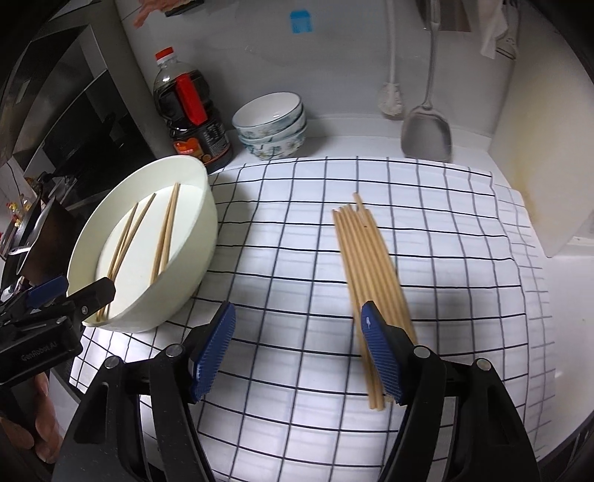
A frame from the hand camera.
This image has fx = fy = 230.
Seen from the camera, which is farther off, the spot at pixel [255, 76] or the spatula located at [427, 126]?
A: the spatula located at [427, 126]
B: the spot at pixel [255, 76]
B: the spot at pixel [255, 76]
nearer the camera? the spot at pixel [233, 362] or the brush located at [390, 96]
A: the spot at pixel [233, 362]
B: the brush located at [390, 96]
A: the spot at pixel [233, 362]
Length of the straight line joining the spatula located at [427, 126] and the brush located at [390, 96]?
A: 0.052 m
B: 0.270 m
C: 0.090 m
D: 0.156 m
C: 0.090 m
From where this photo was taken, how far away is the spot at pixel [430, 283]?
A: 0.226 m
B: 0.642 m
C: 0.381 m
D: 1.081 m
A: 0.226 m
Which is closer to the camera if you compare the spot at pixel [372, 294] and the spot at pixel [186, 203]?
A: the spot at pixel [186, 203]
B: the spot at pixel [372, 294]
B: the spot at pixel [372, 294]
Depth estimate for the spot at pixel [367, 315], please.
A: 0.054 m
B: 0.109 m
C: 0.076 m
B: 0.109 m
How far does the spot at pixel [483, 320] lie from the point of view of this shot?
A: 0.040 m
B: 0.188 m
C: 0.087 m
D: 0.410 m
B: 0.188 m
